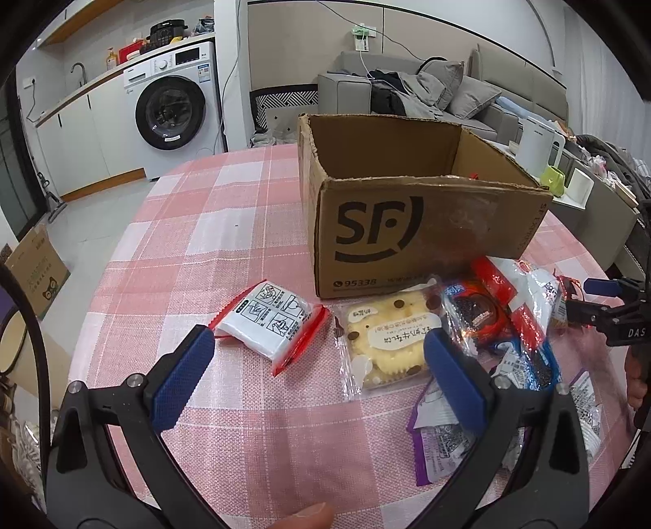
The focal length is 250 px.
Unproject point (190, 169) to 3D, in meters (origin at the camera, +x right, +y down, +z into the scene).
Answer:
(-0.280, -0.189, 0.473)

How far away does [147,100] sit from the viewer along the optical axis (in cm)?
120.9

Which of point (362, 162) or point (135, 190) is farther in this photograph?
point (135, 190)

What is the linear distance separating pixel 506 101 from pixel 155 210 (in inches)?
105.12

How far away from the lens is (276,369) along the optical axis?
0.535 feet

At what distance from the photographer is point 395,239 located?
0.591 feet

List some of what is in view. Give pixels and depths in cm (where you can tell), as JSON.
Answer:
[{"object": "open brown cardboard box", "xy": [407, 228], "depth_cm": 17.3}, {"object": "pink-and-white checked worktop", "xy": [252, 228], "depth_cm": 31.4}, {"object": "clear-wrapped yellow cake", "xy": [387, 346]}]

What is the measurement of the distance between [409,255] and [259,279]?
14.8 centimetres

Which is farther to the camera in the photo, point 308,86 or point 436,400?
point 308,86

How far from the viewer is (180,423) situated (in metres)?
0.14

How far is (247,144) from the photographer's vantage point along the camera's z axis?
1.78m

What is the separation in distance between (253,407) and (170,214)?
323 mm

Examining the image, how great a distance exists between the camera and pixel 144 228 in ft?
1.05

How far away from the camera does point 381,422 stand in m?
0.15

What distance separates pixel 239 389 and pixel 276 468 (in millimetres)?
69

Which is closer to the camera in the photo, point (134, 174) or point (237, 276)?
point (237, 276)

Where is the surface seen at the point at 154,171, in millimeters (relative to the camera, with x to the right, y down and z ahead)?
(-1355, -701, 1663)

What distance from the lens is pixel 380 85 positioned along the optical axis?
4.764 ft
